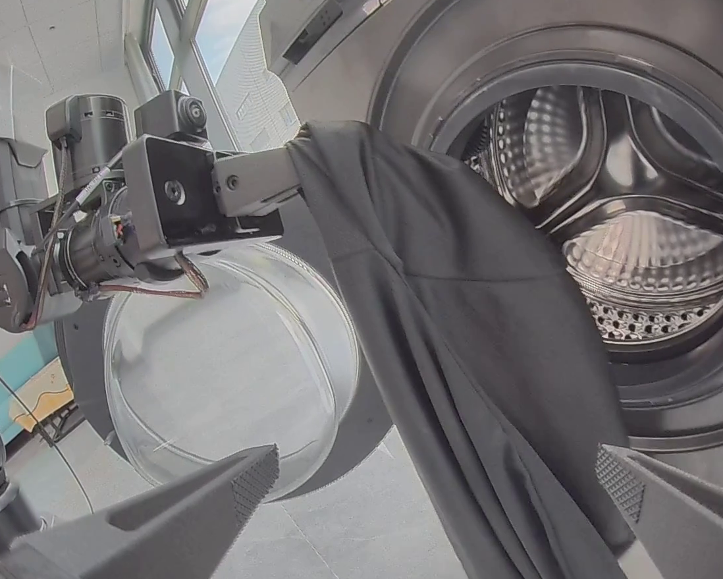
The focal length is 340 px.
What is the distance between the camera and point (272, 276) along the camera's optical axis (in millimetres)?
353

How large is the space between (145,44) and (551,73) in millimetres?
4279

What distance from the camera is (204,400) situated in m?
0.37

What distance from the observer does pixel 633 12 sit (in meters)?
0.12

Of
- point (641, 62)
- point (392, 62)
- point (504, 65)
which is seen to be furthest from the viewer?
point (392, 62)

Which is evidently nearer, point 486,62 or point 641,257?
point 486,62

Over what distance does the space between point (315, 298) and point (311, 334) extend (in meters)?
0.05

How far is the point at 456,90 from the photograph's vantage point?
0.24 meters

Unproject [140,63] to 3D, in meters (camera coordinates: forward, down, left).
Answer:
(2.911, -2.269, 2.399)

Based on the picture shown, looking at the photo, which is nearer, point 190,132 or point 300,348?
point 190,132

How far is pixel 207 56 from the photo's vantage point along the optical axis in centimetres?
208.3

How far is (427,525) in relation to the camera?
0.57m

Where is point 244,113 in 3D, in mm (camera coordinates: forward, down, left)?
(2063, -1119, 790)

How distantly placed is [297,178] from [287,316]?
0.20 meters

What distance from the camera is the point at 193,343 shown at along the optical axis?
356 mm

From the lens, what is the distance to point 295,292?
357 mm

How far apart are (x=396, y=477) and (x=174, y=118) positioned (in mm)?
760

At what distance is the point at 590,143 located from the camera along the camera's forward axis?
1.331 ft

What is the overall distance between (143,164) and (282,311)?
21.6cm

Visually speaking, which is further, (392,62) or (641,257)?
(641,257)

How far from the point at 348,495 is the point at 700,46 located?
893mm

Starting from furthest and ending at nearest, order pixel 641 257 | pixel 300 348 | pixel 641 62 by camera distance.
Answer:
pixel 641 257, pixel 300 348, pixel 641 62

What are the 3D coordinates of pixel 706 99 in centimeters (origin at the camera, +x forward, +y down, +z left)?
(11.3, -10.8, -18.7)
